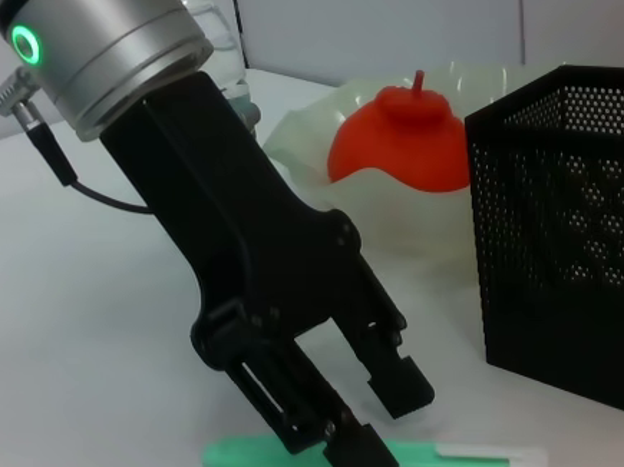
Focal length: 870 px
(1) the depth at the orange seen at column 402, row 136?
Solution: Looks like 49.9 cm.
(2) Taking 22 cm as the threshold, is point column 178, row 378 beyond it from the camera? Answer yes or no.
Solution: Yes
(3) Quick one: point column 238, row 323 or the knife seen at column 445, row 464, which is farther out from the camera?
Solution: It's the knife seen at column 445, row 464.
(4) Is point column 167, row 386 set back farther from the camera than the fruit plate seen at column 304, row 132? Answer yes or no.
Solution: No
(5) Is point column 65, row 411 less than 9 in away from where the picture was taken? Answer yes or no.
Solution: No
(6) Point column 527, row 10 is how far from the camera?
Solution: 61.0 cm or so.
